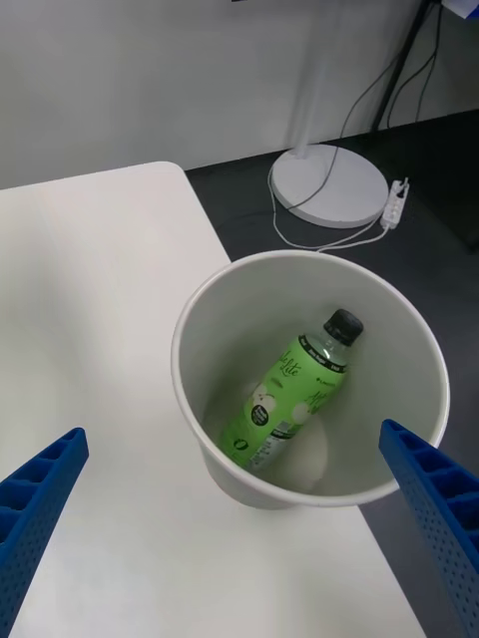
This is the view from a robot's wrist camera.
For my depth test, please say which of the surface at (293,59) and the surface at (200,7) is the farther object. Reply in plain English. The surface at (293,59) is further away.
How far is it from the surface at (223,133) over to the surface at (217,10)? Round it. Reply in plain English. Roughly 0.5 m.
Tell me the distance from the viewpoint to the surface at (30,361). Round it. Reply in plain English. 0.5 m from the camera.
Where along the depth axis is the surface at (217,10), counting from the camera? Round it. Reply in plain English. Maybe 1.4 m.
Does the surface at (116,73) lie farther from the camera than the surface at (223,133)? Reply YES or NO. NO
